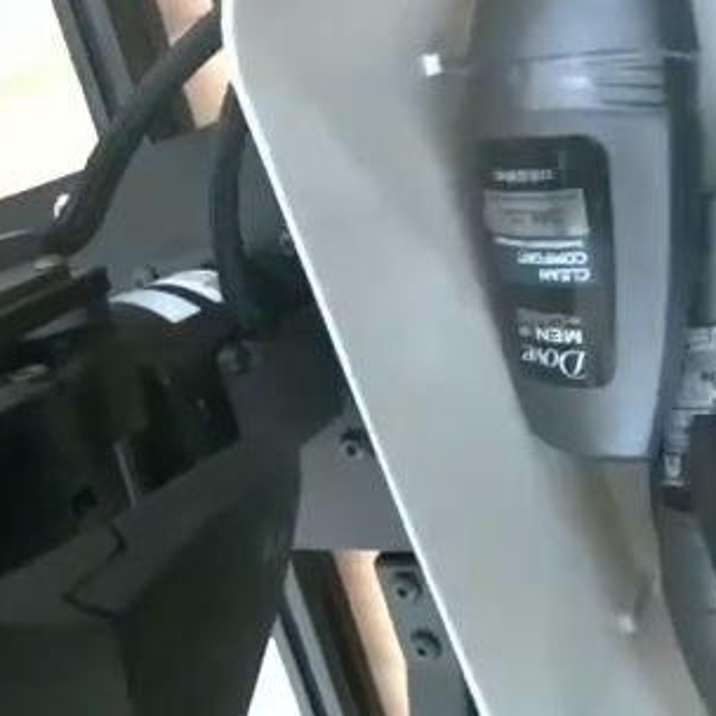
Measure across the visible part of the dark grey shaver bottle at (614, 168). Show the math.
Real size ≈ 3.9 cm
Edge pixels: (474, 174), (697, 165)
Size in the image = √((697 - 474)² + (174 - 165)²) = 223 px
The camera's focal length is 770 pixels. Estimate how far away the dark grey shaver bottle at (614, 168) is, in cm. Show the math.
Depth = focal length × real size / size in the image = 770 × 3.9 / 223 = 13.5 cm
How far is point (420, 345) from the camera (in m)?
0.139
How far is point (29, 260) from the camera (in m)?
0.148
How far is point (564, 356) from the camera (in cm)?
14.3
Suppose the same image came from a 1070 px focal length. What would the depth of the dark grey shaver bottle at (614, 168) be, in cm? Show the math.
Depth = focal length × real size / size in the image = 1070 × 3.9 / 223 = 18.7 cm
